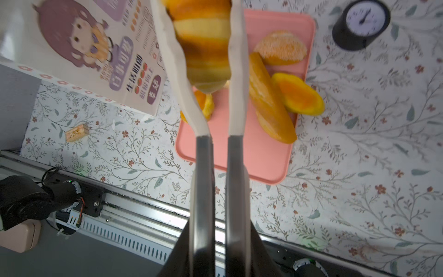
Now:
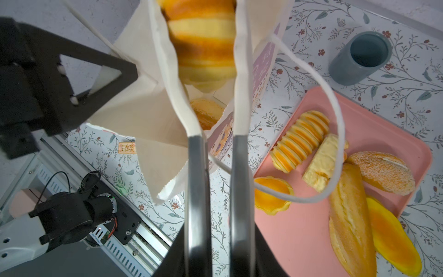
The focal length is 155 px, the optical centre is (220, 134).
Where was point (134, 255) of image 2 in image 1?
[108, 222]
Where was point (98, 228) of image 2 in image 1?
[71, 216]
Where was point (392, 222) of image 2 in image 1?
[294, 81]
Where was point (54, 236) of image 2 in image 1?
[2, 205]
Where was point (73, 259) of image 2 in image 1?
[56, 254]
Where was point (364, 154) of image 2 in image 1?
[260, 41]
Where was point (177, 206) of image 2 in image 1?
[133, 163]
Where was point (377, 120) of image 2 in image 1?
[267, 14]
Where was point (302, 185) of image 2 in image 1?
[227, 94]
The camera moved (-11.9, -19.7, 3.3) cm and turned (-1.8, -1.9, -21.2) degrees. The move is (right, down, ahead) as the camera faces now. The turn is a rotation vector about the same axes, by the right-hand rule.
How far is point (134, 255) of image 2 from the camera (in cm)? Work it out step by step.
In image 1: (108, 222)
Lens distortion: small, but non-square pixels can throw off triangulation
Depth by eye ≈ 38.2 cm
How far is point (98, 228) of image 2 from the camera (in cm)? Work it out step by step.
In image 1: (71, 216)
Lens distortion: small, but non-square pixels can throw off triangulation
Depth by eye ≈ 41.0 cm
